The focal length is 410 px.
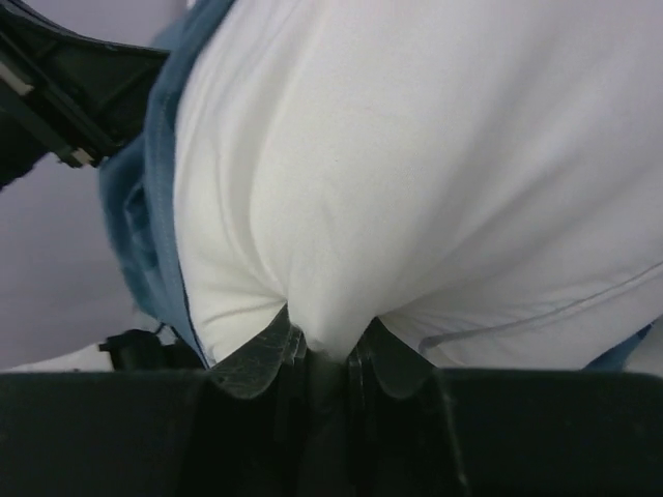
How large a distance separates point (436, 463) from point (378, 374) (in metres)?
0.039

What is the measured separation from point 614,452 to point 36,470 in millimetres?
41

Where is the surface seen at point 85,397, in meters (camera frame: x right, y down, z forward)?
(-0.019, 0.012, 0.032)

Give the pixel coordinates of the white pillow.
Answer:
(414, 156)

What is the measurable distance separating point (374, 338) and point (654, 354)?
0.819 ft

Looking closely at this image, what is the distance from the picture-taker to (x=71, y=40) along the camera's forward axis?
23.2cm

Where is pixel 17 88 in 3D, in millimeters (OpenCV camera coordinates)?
(-171, -87, 221)

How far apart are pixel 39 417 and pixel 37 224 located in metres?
0.779

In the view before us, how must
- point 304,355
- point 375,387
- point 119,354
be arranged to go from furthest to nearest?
point 119,354 → point 304,355 → point 375,387

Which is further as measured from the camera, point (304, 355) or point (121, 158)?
point (121, 158)

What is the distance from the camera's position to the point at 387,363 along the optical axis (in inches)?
3.21

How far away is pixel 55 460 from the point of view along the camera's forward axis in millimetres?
29

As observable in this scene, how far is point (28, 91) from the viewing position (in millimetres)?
225

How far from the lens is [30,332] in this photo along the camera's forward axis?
69.4cm

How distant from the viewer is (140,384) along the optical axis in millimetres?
33

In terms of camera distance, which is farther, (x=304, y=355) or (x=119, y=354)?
(x=119, y=354)

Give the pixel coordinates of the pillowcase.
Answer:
[154,207]

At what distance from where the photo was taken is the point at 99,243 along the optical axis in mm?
736

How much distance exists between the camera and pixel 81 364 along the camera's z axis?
487mm
